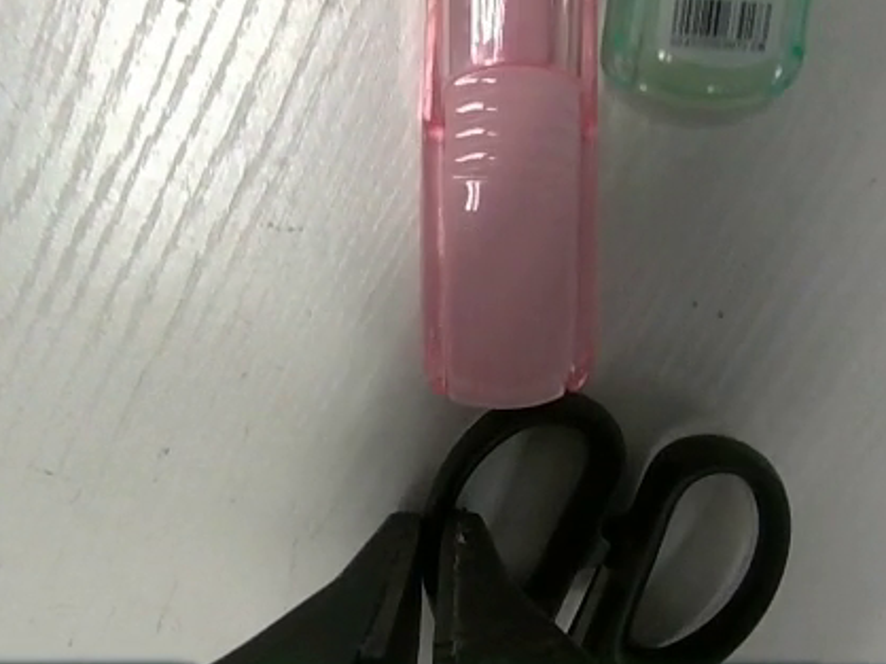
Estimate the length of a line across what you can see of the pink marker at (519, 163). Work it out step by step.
Physical size ≈ 2.5 cm
Endpoints: (424, 163), (594, 163)
Size in pixels = 594 − 424 = 170 px
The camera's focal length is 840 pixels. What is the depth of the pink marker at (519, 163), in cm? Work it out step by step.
Depth = focal length × physical size ÷ size in pixels = 840 × 2.5 ÷ 170 = 12.4 cm
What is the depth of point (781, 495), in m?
0.14
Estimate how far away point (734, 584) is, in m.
0.16
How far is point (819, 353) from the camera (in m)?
0.14
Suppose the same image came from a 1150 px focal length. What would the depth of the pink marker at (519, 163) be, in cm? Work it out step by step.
Depth = focal length × physical size ÷ size in pixels = 1150 × 2.5 ÷ 170 = 16.9 cm
